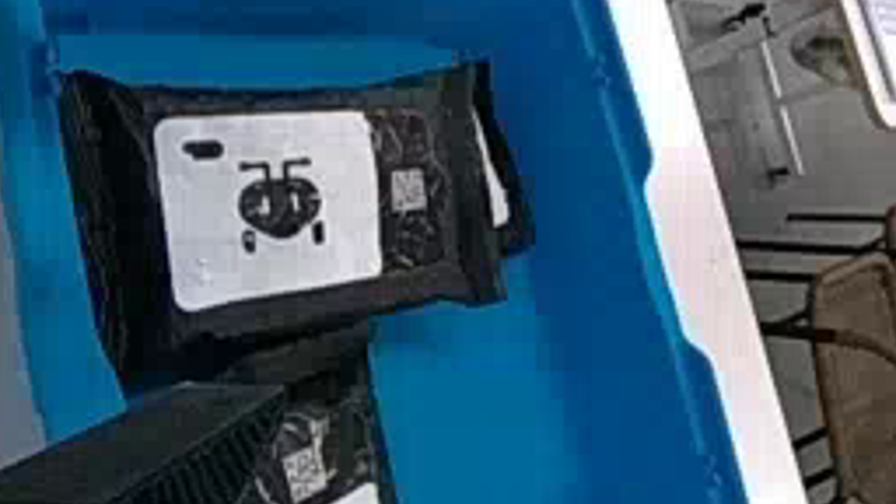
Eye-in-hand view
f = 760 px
Prompt: Is the claim 'the black pouch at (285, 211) is not on the right side of the photo' correct?
Response: yes

Prompt: Relative to the black pouch, is the camera's pointing error a rightward one?
Response: yes

